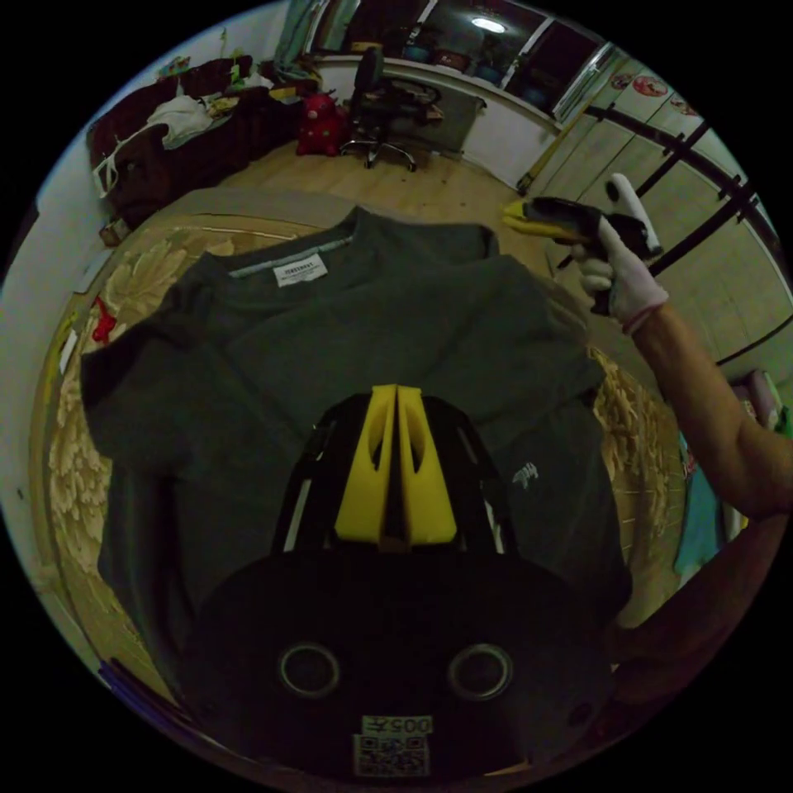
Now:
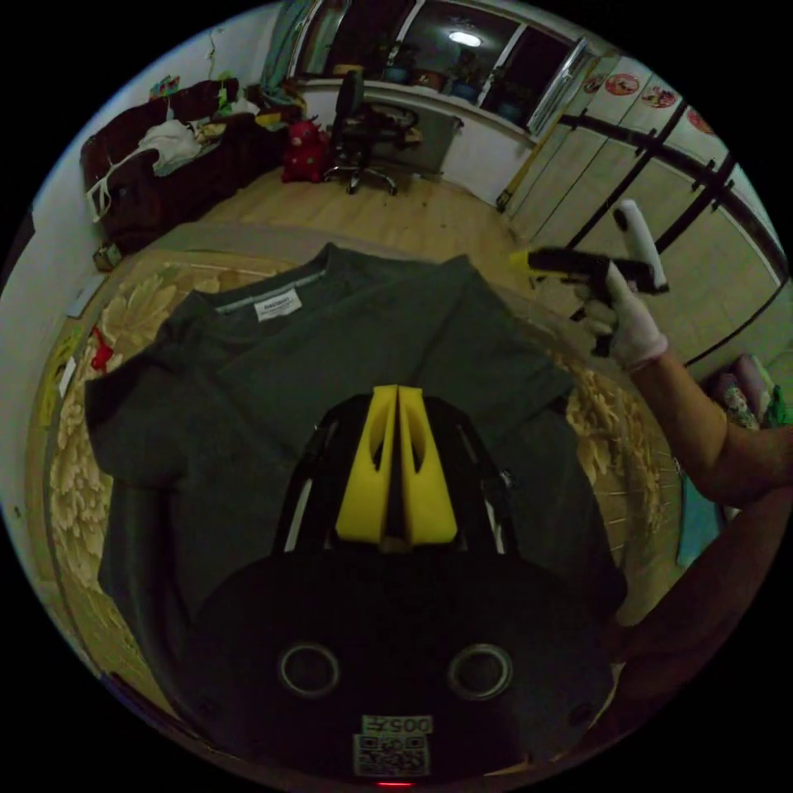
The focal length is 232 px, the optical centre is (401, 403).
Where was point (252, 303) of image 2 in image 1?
[270, 267]
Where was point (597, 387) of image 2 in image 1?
[620, 382]
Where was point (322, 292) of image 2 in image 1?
[349, 258]
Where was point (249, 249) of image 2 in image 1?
[267, 212]
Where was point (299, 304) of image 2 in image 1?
[324, 270]
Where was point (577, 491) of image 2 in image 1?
[597, 485]
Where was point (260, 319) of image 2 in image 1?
[280, 284]
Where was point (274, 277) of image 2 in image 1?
[295, 240]
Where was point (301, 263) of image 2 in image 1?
[326, 228]
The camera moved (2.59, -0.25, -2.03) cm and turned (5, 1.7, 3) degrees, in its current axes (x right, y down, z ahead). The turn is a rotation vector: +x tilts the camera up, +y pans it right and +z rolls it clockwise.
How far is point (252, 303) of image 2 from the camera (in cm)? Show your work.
Match in image 1: (270, 267)
Lens distortion: too large to triangulate
Depth by eye ≈ 24.8 cm
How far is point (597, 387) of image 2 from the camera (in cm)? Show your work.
Match in image 1: (620, 382)
Lens distortion: too large to triangulate
Depth by eye ≈ 38.1 cm
